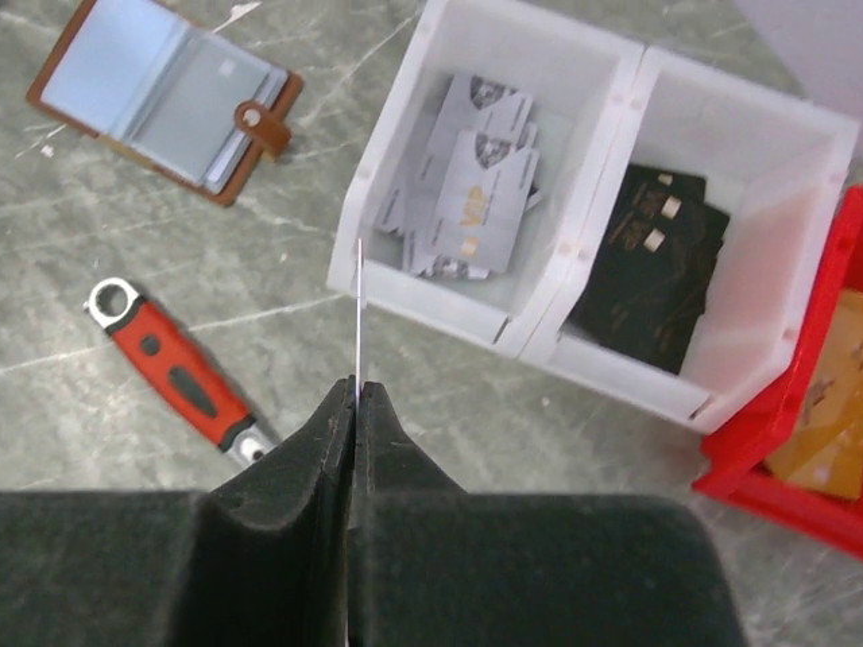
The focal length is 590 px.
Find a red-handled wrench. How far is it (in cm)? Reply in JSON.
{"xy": [162, 351], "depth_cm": 36.0}
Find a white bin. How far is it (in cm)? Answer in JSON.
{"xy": [499, 39], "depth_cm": 34.0}
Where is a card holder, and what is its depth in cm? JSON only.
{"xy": [146, 81], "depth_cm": 38.6}
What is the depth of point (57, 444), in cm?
36.8
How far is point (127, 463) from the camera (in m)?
0.37
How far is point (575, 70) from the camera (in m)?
0.34
